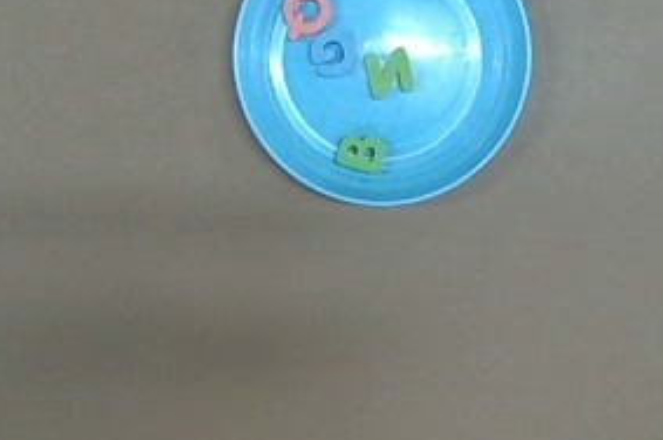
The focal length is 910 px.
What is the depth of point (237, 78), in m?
0.60
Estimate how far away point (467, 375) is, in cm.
64.9
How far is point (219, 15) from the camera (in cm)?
62.4
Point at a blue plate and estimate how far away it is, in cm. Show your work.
Location: (387, 106)
Opposite edges: (235, 55), (530, 55)
Size in pixels = 530 - 235 = 295 px
Real size: about 19.7 cm
Distance from the camera = focal length * real size / size in pixels = 910 * 19.7 / 295 = 60.8 cm
